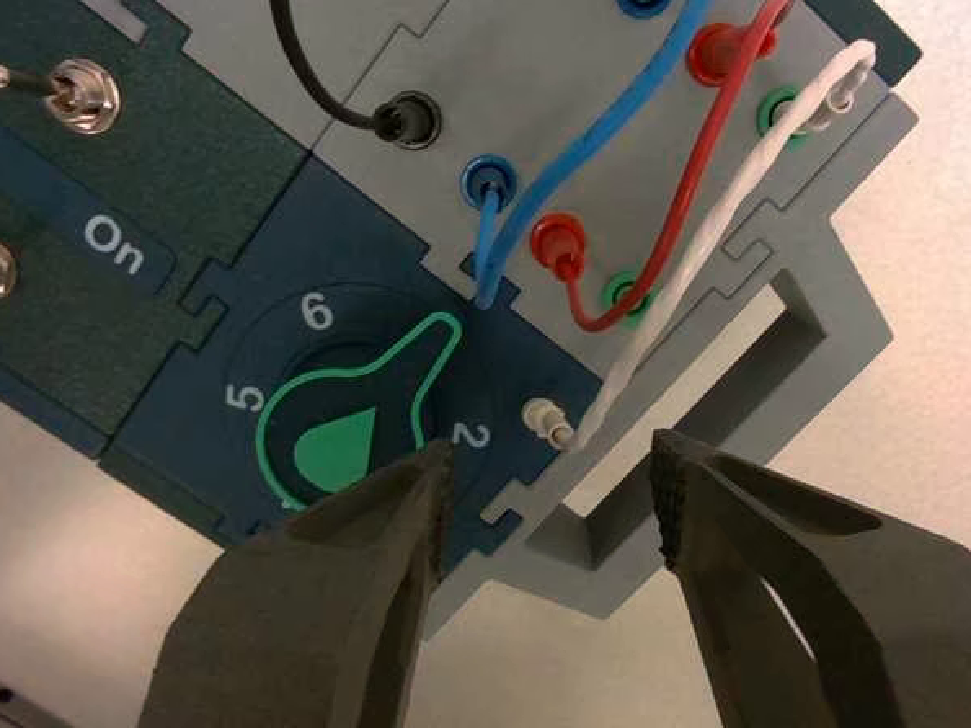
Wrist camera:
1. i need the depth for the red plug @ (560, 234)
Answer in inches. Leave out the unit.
6.7
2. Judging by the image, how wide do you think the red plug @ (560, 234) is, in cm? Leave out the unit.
1.4
